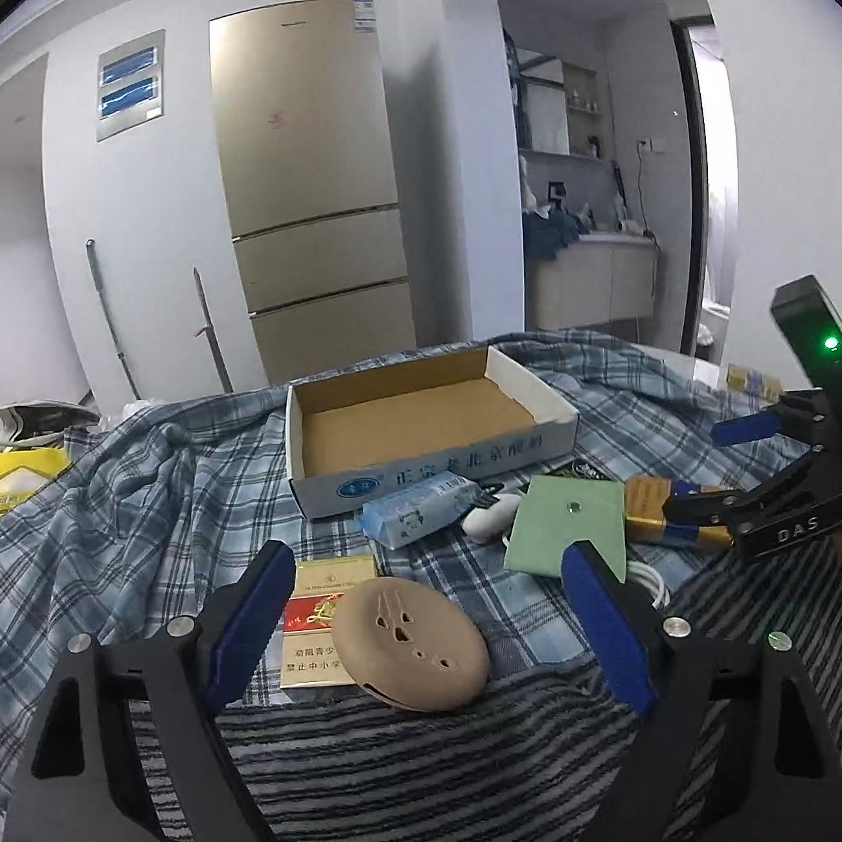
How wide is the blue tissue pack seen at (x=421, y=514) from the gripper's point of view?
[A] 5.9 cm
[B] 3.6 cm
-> [B] 3.6 cm
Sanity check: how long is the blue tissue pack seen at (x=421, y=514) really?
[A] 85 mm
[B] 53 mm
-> [A] 85 mm
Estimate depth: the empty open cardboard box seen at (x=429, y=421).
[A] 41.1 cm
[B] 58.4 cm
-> [A] 41.1 cm
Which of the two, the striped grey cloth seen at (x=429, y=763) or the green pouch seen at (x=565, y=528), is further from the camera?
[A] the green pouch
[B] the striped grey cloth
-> [A] the green pouch
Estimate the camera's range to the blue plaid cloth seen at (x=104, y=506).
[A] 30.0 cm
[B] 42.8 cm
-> [A] 30.0 cm
